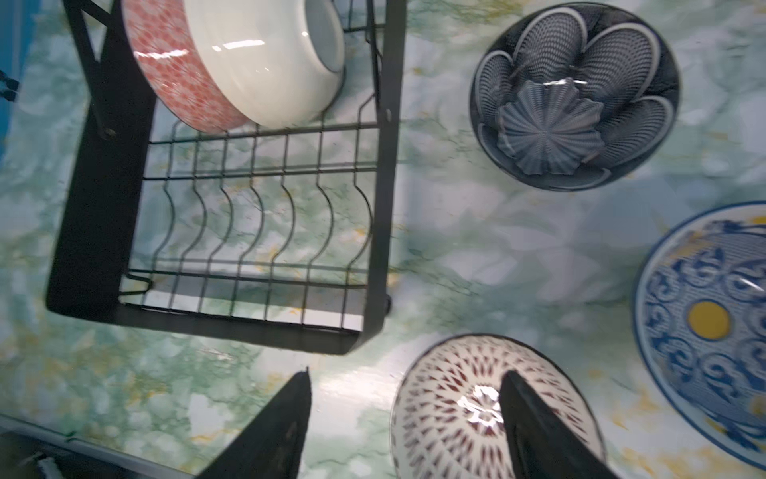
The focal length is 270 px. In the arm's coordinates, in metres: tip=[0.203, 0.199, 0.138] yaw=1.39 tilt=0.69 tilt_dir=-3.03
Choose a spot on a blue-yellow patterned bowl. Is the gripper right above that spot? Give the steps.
Blue-yellow patterned bowl: at (704, 319)
Where the gripper would land: (435, 332)
Gap right in the image ~ 0.174 m
Gap up in the image ~ 0.015 m
Image right, in the arm's axes = (cos(yaw), sin(yaw)) = (cos(1.39), sin(1.39)) = (0.180, 0.984)
Image up, in the arm's axes = (-sin(yaw), cos(yaw)) = (-0.984, 0.180)
Move = gap right * image right + gap up * image up = 0.174 * (0.180, 0.984) + 0.015 * (-0.984, 0.180) = (0.017, 0.174) m
Target = tip + move = (0.203, 0.199) + (0.017, 0.174) = (0.220, 0.373) m
Length of the move = sqrt(0.017**2 + 0.174**2) = 0.175 m
Lined up (within 0.02 m)? 0.175 >= 0.02, so no
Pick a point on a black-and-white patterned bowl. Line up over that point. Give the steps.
Black-and-white patterned bowl: at (557, 120)
Where the gripper would land: (435, 332)
Gap right in the image ~ 0.095 m
Gap up in the image ~ 0.147 m
Image right, in the arm's axes = (cos(yaw), sin(yaw)) = (cos(1.39), sin(1.39)) = (0.180, 0.984)
Image up, in the arm's axes = (-sin(yaw), cos(yaw)) = (-0.984, 0.180)
Move = gap right * image right + gap up * image up = 0.095 * (0.180, 0.984) + 0.147 * (-0.984, 0.180) = (-0.128, 0.120) m
Target = tip + move = (0.203, 0.199) + (-0.128, 0.120) = (0.075, 0.319) m
Length of the move = sqrt((-0.128)**2 + 0.120**2) = 0.175 m
Lined up to begin with (within 0.02 m)? 0.175 >= 0.02, so no
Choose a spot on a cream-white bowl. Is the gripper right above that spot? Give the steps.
Cream-white bowl: at (265, 62)
Where the gripper would land: (435, 332)
Gap right in the image ~ -0.099 m
Gap up in the image ~ 0.169 m
Image right, in the arm's axes = (cos(yaw), sin(yaw)) = (cos(1.39), sin(1.39)) = (0.180, 0.984)
Image up, in the arm's axes = (-sin(yaw), cos(yaw)) = (-0.984, 0.180)
Move = gap right * image right + gap up * image up = -0.099 * (0.180, 0.984) + 0.169 * (-0.984, 0.180) = (-0.184, -0.067) m
Target = tip + move = (0.203, 0.199) + (-0.184, -0.067) = (0.019, 0.132) m
Length of the move = sqrt((-0.184)**2 + (-0.067)**2) = 0.196 m
Lined up (within 0.02 m)? 0.196 >= 0.02, so no
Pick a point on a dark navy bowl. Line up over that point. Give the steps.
Dark navy bowl: at (571, 95)
Where the gripper would land: (435, 332)
Gap right in the image ~ 0.104 m
Gap up in the image ~ 0.162 m
Image right, in the arm's axes = (cos(yaw), sin(yaw)) = (cos(1.39), sin(1.39)) = (0.180, 0.984)
Image up, in the arm's axes = (-sin(yaw), cos(yaw)) = (-0.984, 0.180)
Move = gap right * image right + gap up * image up = 0.104 * (0.180, 0.984) + 0.162 * (-0.984, 0.180) = (-0.141, 0.131) m
Target = tip + move = (0.203, 0.199) + (-0.141, 0.131) = (0.062, 0.330) m
Length of the move = sqrt((-0.141)**2 + 0.131**2) = 0.192 m
Lined up to begin with (within 0.02 m)? 0.192 >= 0.02, so no
